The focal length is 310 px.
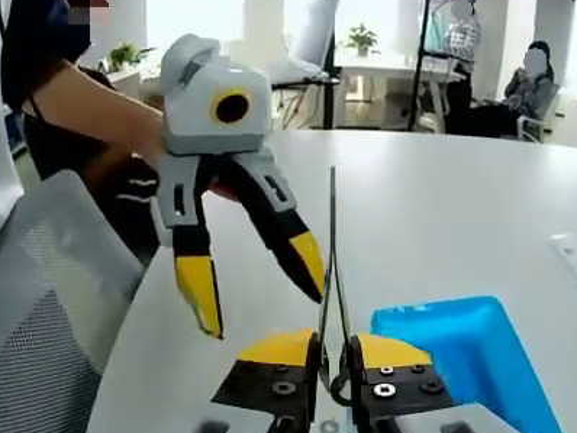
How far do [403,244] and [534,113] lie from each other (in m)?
2.167

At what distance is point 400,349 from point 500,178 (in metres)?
0.578

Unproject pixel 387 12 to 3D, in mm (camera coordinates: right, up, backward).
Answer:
(1184, 2617, -3127)

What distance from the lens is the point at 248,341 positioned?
27.3cm

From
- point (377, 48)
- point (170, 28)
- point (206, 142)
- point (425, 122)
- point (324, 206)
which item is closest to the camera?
point (206, 142)

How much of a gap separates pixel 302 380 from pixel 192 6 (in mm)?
4755

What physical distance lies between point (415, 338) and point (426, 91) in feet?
7.513

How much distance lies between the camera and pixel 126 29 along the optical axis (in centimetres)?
349.6

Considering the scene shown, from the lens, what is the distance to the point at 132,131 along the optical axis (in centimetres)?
23.5

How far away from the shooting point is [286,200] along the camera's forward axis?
221mm

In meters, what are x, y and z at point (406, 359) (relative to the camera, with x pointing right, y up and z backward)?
(0.036, -0.047, -0.086)

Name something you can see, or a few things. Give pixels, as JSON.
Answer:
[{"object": "white chair", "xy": [31, 319]}, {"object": "tweezers", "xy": [332, 261]}]

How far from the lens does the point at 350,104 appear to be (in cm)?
311.6

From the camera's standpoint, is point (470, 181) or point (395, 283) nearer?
point (395, 283)

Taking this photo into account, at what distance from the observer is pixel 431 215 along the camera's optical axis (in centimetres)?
42.4

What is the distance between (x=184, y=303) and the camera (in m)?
0.312

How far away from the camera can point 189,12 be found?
3520 millimetres

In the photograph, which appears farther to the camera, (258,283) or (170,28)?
(170,28)
